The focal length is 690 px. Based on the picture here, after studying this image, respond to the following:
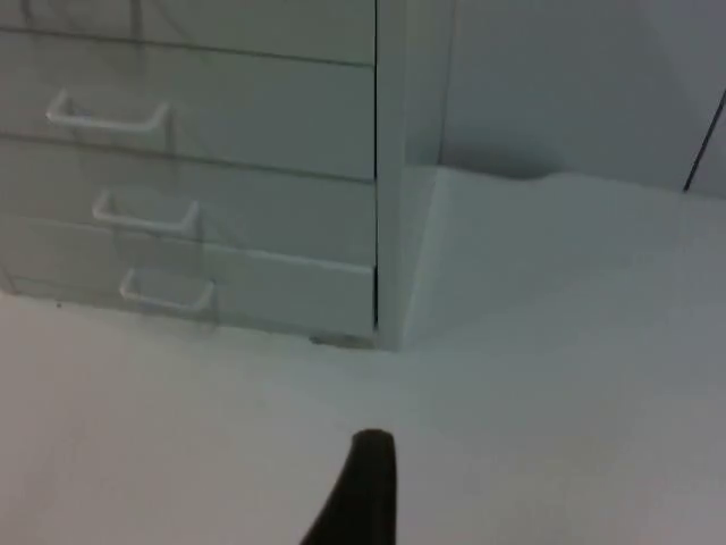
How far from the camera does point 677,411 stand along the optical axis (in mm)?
511

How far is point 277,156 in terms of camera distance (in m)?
0.426

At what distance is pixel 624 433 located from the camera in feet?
1.643

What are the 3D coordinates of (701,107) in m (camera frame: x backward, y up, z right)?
(-0.598, 0.159, 0.291)

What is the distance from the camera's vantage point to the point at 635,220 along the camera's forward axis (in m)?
0.638

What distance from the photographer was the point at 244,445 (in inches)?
19.78

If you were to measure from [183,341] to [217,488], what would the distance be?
0.134 metres

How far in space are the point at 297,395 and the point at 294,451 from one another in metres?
0.046

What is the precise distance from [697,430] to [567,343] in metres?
0.109

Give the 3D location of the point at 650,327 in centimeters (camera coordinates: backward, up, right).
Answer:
(-56.0, -2.8, 23.2)

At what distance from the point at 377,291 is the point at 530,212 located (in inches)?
8.44

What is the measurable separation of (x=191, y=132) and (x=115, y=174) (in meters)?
0.074

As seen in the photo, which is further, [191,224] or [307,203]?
[191,224]

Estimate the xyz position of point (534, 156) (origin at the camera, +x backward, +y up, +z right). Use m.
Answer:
(-0.676, 0.133, 0.169)

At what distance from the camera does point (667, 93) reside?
596 millimetres

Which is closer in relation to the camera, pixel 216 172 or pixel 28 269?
pixel 216 172

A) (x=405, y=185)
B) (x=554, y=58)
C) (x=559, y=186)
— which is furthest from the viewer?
(x=559, y=186)

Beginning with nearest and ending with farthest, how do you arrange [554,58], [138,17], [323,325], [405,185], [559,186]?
[138,17] < [405,185] < [323,325] < [554,58] < [559,186]

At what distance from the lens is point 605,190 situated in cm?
66.5

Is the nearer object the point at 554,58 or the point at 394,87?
the point at 394,87

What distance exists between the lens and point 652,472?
0.481 m

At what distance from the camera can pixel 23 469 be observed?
19.47 inches

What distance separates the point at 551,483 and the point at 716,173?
349 millimetres
